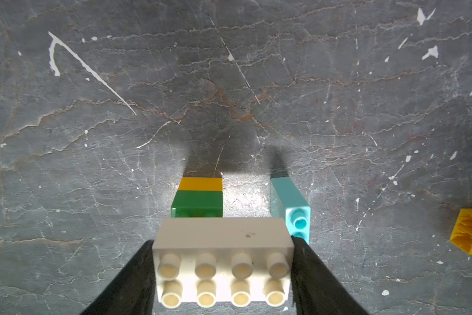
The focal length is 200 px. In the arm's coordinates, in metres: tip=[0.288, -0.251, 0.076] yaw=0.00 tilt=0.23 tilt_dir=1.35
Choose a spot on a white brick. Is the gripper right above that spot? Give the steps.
White brick: at (223, 257)
Going straight down, the gripper lands at: (224, 252)
Offset right in the image ~ -0.001 m
Offset up in the image ~ 0.006 m, ignoring height (the point only appears below the landing spot because of the viewpoint)
Image right, in the arm's axes = (cos(yaw), sin(yaw)) = (cos(0.00), sin(0.00)) = (1.000, 0.000)
Image up, in the arm's axes = (-sin(yaw), cos(yaw)) = (0.000, 1.000)
Move = offset right * image right + offset up * image up = -0.001 * (1.000, 0.000) + 0.006 * (0.000, 1.000) = (-0.001, 0.006) m
Target = tip + move = (0.288, -0.251) + (-0.001, 0.006) = (0.287, -0.245) m
Length of the move = sqrt((-0.001)**2 + 0.006**2) = 0.006 m
Lined up (within 0.02 m)? 0.006 < 0.02, so yes
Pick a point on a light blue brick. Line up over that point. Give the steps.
Light blue brick: at (292, 208)
Going straight down, the gripper lands at: (224, 252)
Offset right in the image ~ 0.043 m
Offset up in the image ~ 0.006 m
Image right, in the arm's axes = (cos(yaw), sin(yaw)) = (cos(0.00), sin(0.00)) = (1.000, 0.000)
Image up, in the arm's axes = (-sin(yaw), cos(yaw)) = (0.000, 1.000)
Move = offset right * image right + offset up * image up = 0.043 * (1.000, 0.000) + 0.006 * (0.000, 1.000) = (0.043, 0.006) m
Target = tip + move = (0.288, -0.251) + (0.043, 0.006) = (0.331, -0.245) m
Length of the move = sqrt(0.043**2 + 0.006**2) = 0.043 m
Lined up before moving (within 0.02 m)? 0.043 >= 0.02, so no
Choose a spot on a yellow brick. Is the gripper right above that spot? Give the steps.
Yellow brick: at (201, 183)
Going straight down, the gripper lands at: (224, 252)
Offset right in the image ~ -0.014 m
Offset up in the image ~ 0.010 m
Image right, in the arm's axes = (cos(yaw), sin(yaw)) = (cos(0.00), sin(0.00)) = (1.000, 0.000)
Image up, in the arm's axes = (-sin(yaw), cos(yaw)) = (0.000, 1.000)
Move = offset right * image right + offset up * image up = -0.014 * (1.000, 0.000) + 0.010 * (0.000, 1.000) = (-0.014, 0.010) m
Target = tip + move = (0.288, -0.251) + (-0.014, 0.010) = (0.274, -0.241) m
Length of the move = sqrt((-0.014)**2 + 0.010**2) = 0.017 m
Lined up (within 0.02 m)? 0.017 < 0.02, so yes
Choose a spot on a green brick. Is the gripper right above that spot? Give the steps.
Green brick: at (198, 206)
Going straight down, the gripper lands at: (224, 252)
Offset right in the image ~ -0.014 m
Offset up in the image ~ 0.008 m
Image right, in the arm's axes = (cos(yaw), sin(yaw)) = (cos(0.00), sin(0.00)) = (1.000, 0.000)
Image up, in the arm's axes = (-sin(yaw), cos(yaw)) = (0.000, 1.000)
Move = offset right * image right + offset up * image up = -0.014 * (1.000, 0.000) + 0.008 * (0.000, 1.000) = (-0.014, 0.008) m
Target = tip + move = (0.288, -0.251) + (-0.014, 0.008) = (0.274, -0.243) m
Length of the move = sqrt((-0.014)**2 + 0.008**2) = 0.016 m
Lined up (within 0.02 m)? 0.016 < 0.02, so yes
